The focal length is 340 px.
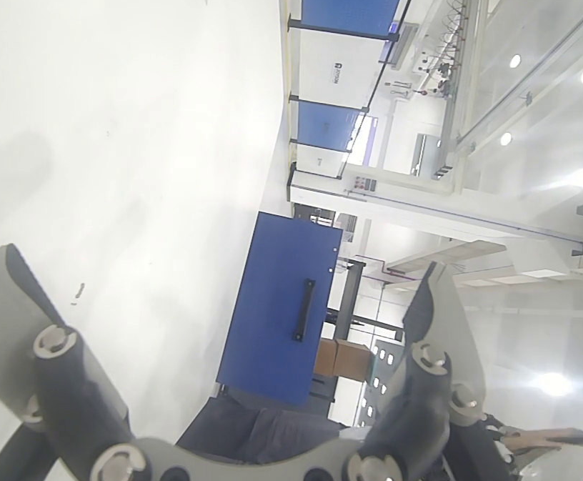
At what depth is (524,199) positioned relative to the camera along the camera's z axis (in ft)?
18.836

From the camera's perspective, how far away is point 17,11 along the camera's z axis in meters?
0.093

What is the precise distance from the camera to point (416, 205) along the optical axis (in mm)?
6257

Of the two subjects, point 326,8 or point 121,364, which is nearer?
point 121,364

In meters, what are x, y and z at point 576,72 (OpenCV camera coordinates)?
(3.948, -2.324, 4.936)

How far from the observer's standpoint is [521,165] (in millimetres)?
5902

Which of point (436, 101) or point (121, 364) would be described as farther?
point (436, 101)

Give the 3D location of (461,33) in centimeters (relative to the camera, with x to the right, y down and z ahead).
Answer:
(274.0, -332.1, 572.5)

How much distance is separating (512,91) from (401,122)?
5.945 feet

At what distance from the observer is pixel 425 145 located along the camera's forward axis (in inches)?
265.85

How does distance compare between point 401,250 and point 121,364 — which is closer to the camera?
point 121,364

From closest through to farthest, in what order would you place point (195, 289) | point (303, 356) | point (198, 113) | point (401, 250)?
1. point (198, 113)
2. point (195, 289)
3. point (303, 356)
4. point (401, 250)

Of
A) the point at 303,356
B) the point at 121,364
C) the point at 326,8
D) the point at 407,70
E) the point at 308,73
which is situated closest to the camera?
the point at 121,364

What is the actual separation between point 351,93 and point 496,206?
312.4cm

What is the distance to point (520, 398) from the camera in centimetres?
567.6

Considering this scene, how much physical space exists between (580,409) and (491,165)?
4090mm

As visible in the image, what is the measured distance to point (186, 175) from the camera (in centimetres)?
26.8

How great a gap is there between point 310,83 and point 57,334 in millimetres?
5090

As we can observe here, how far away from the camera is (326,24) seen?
366.1cm

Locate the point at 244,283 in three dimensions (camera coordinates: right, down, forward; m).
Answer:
(-0.107, 0.098, 0.779)

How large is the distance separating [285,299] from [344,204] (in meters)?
5.930

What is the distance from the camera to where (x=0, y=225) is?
0.343ft
